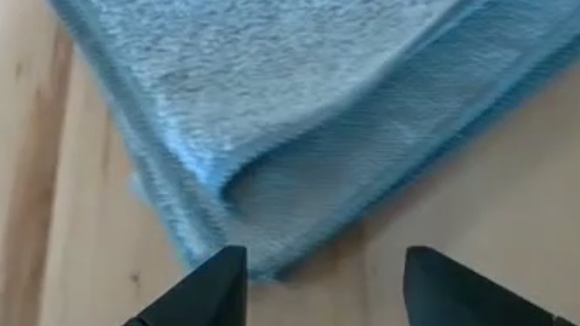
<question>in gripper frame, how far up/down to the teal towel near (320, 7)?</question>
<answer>up: 1.8 inches</answer>
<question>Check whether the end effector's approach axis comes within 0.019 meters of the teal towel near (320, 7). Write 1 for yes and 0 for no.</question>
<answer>0</answer>
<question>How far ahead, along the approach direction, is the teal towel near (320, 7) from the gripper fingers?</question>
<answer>approx. 3.2 inches</answer>
